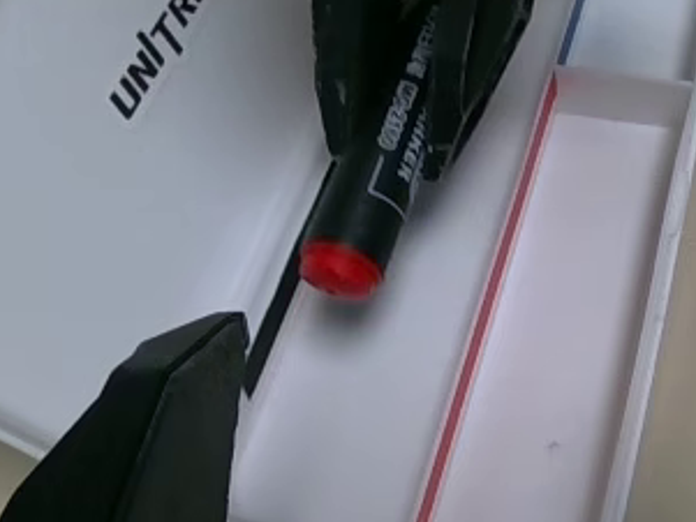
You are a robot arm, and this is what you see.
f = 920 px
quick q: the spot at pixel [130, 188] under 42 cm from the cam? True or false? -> True.
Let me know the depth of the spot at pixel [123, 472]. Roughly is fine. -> 9 cm.
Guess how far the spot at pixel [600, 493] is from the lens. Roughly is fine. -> 18 cm.
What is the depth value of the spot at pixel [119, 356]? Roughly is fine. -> 19 cm.
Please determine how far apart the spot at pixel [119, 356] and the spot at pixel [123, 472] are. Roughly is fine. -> 11 cm.
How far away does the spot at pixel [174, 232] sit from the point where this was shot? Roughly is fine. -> 21 cm.
